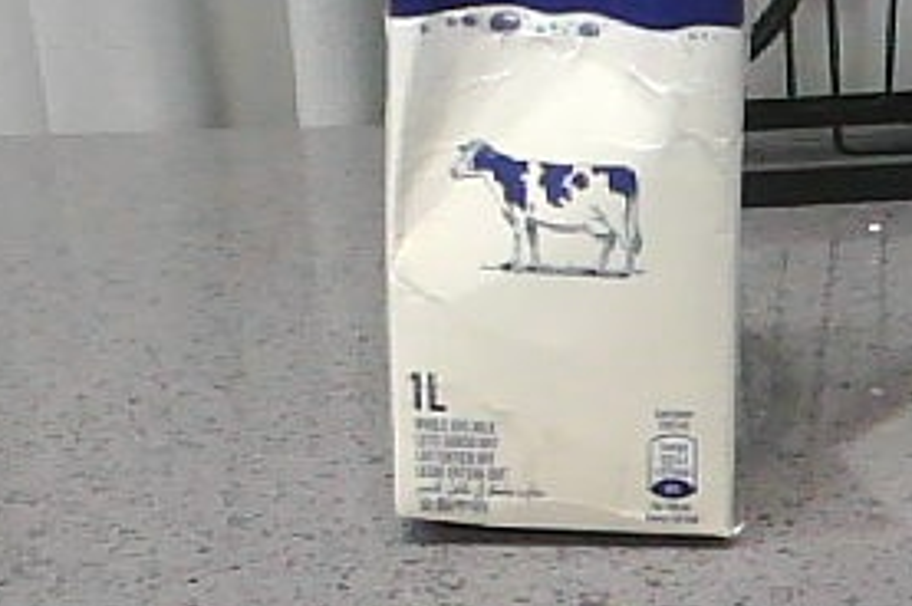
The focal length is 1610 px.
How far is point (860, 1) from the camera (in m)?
0.75
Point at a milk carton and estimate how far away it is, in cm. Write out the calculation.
Position in the image: (564, 110)
Opposite edges: (383, 110), (742, 110)
Apparent size = 742 - 383 = 359 px
Actual size ≈ 7.1 cm
Depth = focal length × actual size / apparent size = 1610 × 7.1 / 359 = 31.8 cm
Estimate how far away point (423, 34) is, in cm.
31.4
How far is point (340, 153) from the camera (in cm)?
72.0
